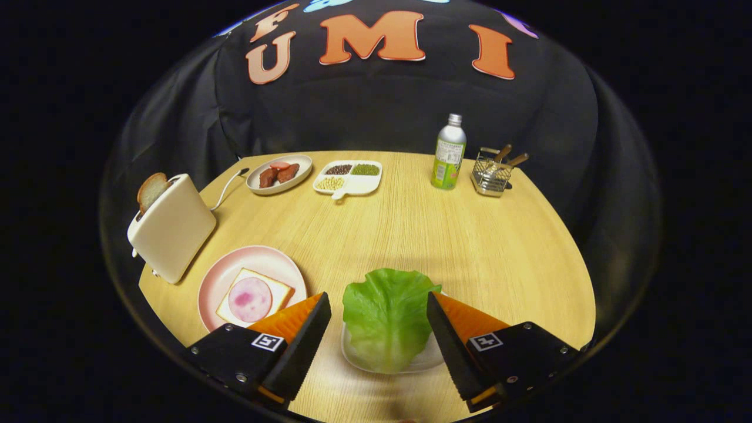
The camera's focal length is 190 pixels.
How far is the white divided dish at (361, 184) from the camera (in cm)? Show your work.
Real size ≈ 16.6 cm
Edges: (313, 181), (381, 176)
Apparent size = √((381 − 313)² + (181 − 176)²) = 68 px
Distance = focal length × real size ÷ apparent size = 190 × 16.6 ÷ 68 = 46.4 cm
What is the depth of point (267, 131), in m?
0.753
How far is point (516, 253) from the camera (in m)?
0.276
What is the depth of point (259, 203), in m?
0.409
